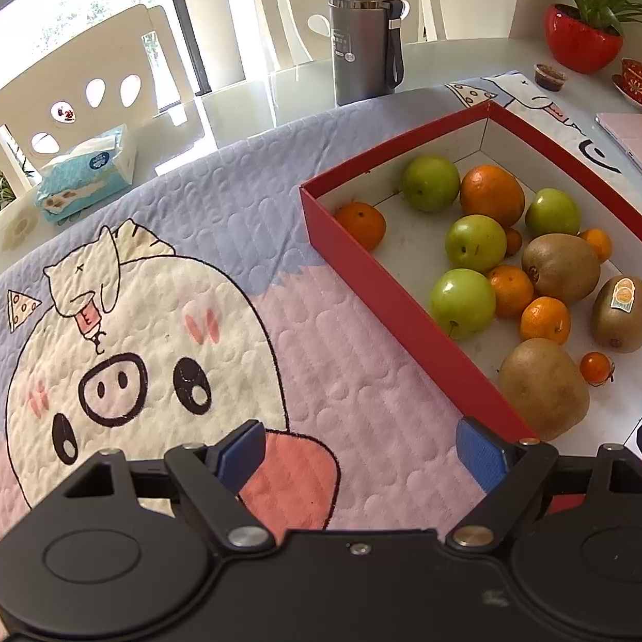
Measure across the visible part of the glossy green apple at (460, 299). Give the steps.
True size ≈ 4.4 cm
Endpoints: (447, 272), (476, 331)
Size in pixels = √((476 − 447)² + (331 − 272)²) = 66 px
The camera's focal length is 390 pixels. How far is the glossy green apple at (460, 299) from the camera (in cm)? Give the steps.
Distance from the camera = focal length × true size / size in pixels = 390 × 4.4 / 66 = 26.0 cm
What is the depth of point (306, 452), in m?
0.242
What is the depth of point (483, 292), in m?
0.248
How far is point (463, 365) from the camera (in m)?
0.209
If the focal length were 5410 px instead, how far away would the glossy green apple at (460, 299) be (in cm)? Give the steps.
Distance from the camera = focal length × true size / size in pixels = 5410 × 4.4 / 66 = 360.7 cm
